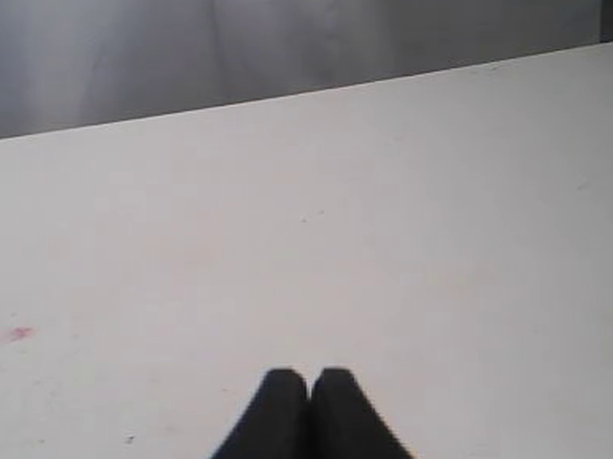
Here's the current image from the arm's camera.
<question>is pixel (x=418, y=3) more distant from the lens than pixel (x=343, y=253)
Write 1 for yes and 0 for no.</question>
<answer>1</answer>
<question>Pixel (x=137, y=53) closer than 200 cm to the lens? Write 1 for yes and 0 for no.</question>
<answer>1</answer>
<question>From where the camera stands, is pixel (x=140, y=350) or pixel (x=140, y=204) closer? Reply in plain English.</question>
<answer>Depth-wise, of pixel (x=140, y=350) and pixel (x=140, y=204), the nearer is pixel (x=140, y=350).</answer>
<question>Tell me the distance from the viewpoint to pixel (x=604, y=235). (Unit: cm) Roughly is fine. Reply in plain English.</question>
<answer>From the viewpoint of this photo, pixel (x=604, y=235) is 46 cm away.</answer>
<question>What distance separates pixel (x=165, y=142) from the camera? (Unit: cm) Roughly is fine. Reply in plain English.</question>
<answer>From where the picture was taken, pixel (x=165, y=142) is about 67 cm away.</answer>
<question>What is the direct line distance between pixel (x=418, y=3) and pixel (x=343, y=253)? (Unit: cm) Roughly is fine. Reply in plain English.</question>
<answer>distance from pixel (x=418, y=3) to pixel (x=343, y=253) is roughly 51 cm</answer>
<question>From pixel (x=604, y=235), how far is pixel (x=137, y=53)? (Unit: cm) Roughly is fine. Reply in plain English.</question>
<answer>Going straight from pixel (x=604, y=235) to pixel (x=137, y=53) covers 61 cm.</answer>
